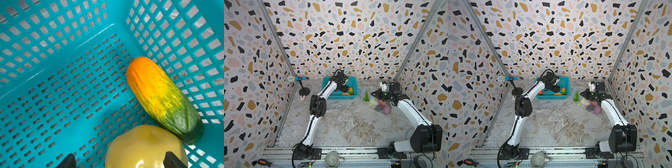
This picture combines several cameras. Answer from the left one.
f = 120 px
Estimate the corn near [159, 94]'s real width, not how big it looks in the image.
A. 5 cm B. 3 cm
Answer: A.
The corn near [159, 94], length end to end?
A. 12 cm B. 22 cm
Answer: A.
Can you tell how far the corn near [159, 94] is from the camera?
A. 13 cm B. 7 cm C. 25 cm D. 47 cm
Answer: A.
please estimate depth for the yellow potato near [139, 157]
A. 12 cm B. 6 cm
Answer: A.
